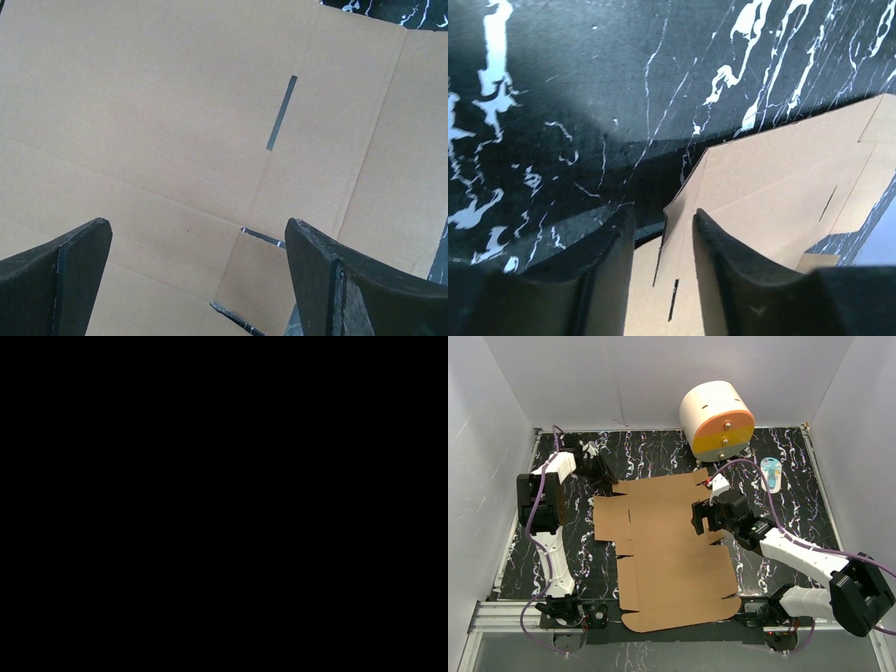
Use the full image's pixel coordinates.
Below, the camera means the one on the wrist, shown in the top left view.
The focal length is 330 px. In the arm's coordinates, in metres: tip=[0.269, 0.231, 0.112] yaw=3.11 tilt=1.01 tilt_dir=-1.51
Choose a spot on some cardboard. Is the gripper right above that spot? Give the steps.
Cardboard: at (141, 138)
Spot straight below the gripper: (219, 227)
Error right in the picture ≈ -0.060 m
Error up in the picture ≈ 0.069 m
Picture right, in the arm's axes = (cos(yaw), sin(yaw)) = (cos(3.11), sin(3.11)) = (-1.000, 0.032)
Picture up, in the arm's axes = (-sin(yaw), cos(yaw)) = (-0.032, -1.000)
Move = error right × picture right + error up × picture up = -0.060 × (-1.000, 0.032) + 0.069 × (-0.032, -1.000) = (0.058, -0.071) m
Goal = tip + move = (0.269, 0.231) + (0.058, -0.071) = (0.327, 0.160) m
Length of the move = √(0.058² + (-0.071)²) = 0.092 m
Lined up (within 0.02 m)? 0.092 ≥ 0.02, so no
